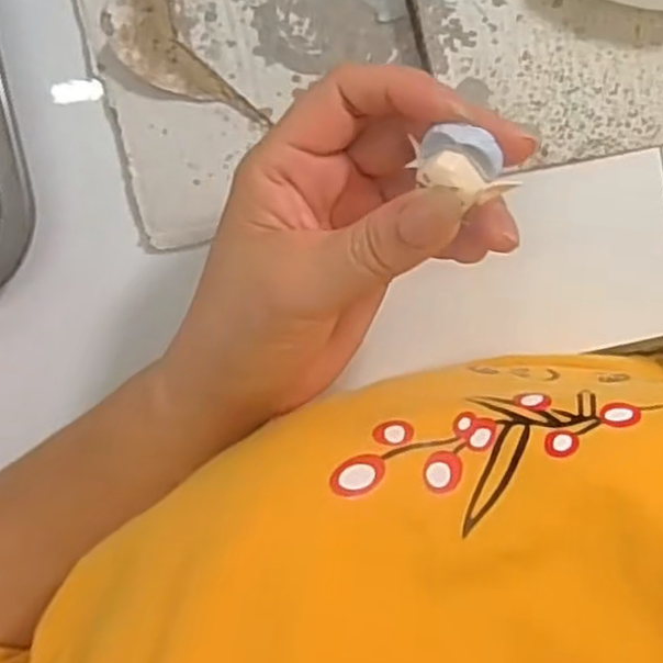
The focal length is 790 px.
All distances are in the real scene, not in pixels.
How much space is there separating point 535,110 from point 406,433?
153mm

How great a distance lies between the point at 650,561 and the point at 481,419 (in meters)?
0.06

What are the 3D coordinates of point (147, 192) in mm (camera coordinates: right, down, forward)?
(-71, -59, 339)

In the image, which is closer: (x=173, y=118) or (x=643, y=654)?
(x=643, y=654)

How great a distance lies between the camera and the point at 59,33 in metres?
0.33

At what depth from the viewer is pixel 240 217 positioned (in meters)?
0.26

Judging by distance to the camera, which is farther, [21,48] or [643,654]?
[21,48]

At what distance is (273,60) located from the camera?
31.8 cm

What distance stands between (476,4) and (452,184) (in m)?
0.13

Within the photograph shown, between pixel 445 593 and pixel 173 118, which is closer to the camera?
pixel 445 593

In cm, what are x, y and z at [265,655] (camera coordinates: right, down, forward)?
(-1.3, 7.7, 21.7)

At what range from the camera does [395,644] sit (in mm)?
218

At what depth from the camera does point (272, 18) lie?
31.4 centimetres

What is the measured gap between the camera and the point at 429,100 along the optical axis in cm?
22.6

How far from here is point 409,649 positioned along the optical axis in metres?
0.22

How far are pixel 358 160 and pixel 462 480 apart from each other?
107 mm

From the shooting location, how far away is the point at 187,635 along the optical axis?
8.83 inches

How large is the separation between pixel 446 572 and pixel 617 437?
0.206 feet

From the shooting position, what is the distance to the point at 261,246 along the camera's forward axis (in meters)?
0.25

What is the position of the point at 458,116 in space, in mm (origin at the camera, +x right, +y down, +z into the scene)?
(37, -64, 226)

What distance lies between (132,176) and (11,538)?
0.461 ft
